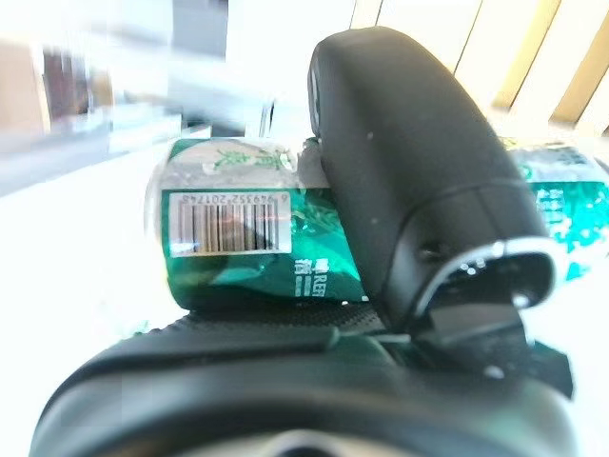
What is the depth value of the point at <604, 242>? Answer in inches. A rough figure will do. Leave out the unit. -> 3
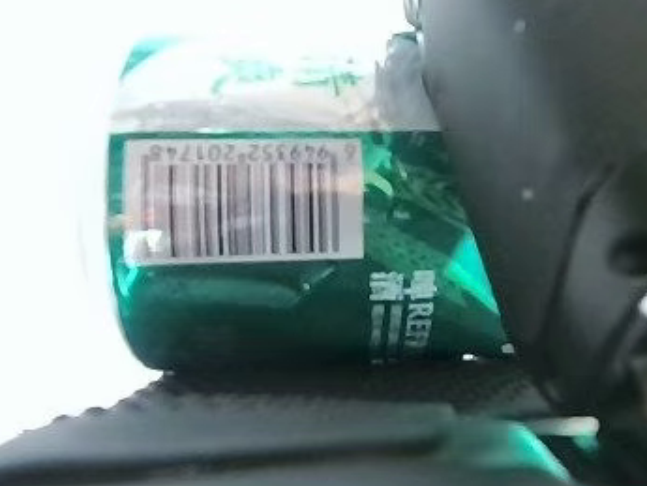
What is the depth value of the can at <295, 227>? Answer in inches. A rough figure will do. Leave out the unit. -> 3
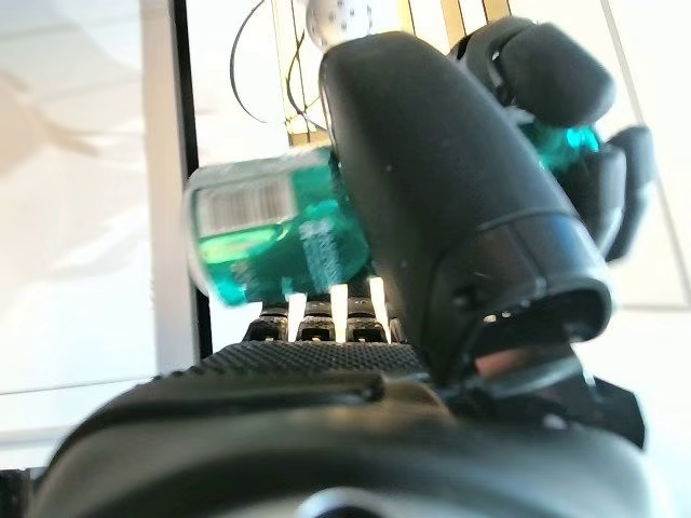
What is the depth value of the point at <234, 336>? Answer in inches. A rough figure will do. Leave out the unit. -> 13
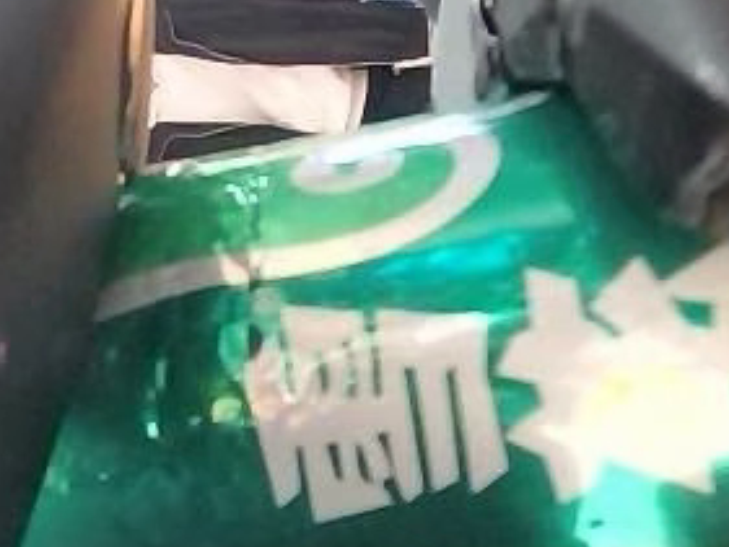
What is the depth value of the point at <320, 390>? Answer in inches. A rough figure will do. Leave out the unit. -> 3
